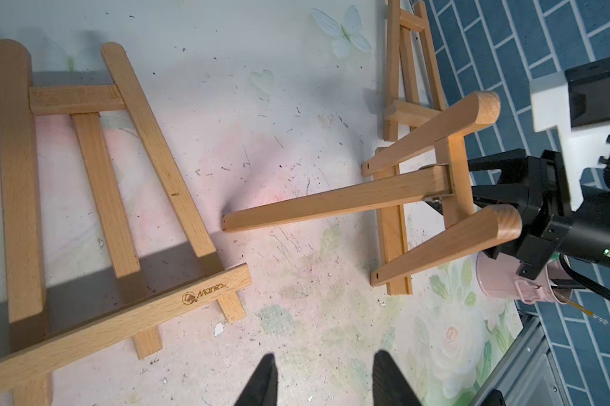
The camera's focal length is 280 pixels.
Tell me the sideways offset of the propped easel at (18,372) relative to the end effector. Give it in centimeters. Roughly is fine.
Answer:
21 centimeters to the left.
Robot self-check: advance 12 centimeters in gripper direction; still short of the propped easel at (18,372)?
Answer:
no
